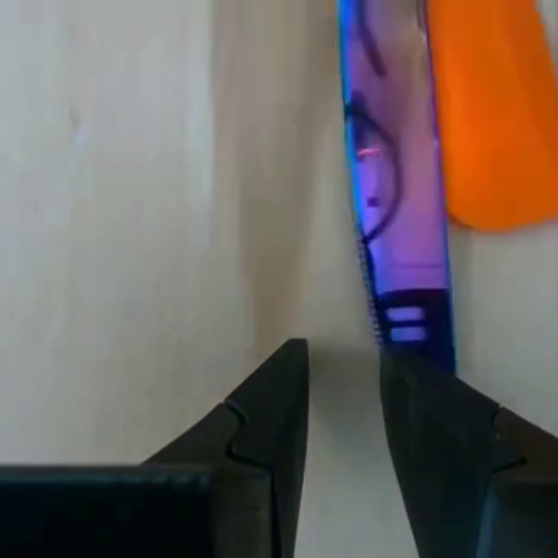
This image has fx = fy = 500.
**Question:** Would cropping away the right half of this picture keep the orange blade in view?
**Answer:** No

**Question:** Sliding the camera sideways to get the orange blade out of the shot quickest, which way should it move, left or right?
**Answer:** Left

